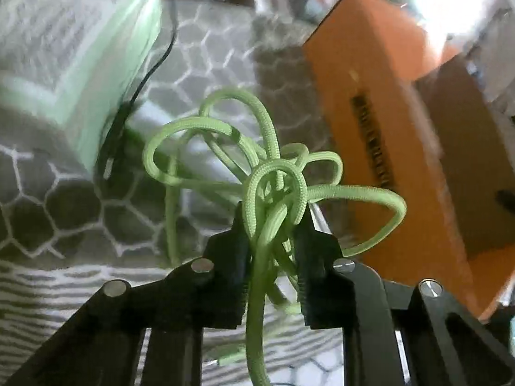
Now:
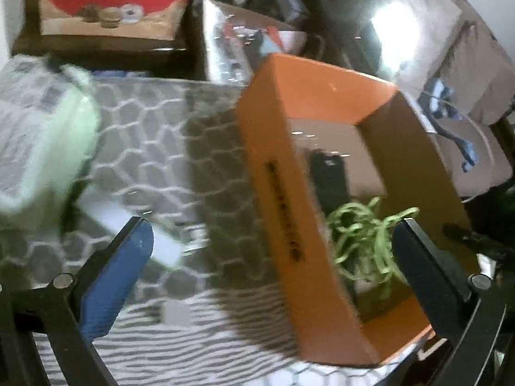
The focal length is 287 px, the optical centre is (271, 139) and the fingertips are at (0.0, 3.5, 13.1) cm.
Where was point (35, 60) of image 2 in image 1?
out of view
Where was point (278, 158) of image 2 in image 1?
[370, 91]
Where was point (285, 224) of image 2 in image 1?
[375, 162]
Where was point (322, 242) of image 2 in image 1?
[430, 174]
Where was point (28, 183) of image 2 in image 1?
[76, 74]
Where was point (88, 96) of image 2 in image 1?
out of view
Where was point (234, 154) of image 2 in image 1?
[306, 90]
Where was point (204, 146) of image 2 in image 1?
[276, 77]
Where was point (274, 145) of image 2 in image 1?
[366, 76]
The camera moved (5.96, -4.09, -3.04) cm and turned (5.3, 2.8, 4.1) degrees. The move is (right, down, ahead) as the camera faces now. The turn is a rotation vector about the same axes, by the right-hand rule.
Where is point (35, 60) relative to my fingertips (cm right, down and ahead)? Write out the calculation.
In image 1: out of view, so can't triangulate
Depth ≈ 16.8 cm
Right of the camera ≈ -19.2 cm
Down from the camera ≈ -6.4 cm
Offset = (right, down, depth) − fingertips = (-19.2, -6.4, 16.8) − (0.0, 3.5, 13.1) = (-19.2, -9.9, 3.7) cm
Would the fingertips close on that exact spot? no
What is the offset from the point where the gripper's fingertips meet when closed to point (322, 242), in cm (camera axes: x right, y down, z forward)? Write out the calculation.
In image 1: (430, 174)
Lens distortion: too large to triangulate
Depth ≈ 19.2 cm
Right of the camera ≈ 3.7 cm
Down from the camera ≈ 7.3 cm
Offset = (right, down, depth) − fingertips = (3.7, 7.3, 19.2) − (0.0, 3.5, 13.1) = (3.7, 3.8, 6.1) cm
Would the fingertips close on that exact spot? no
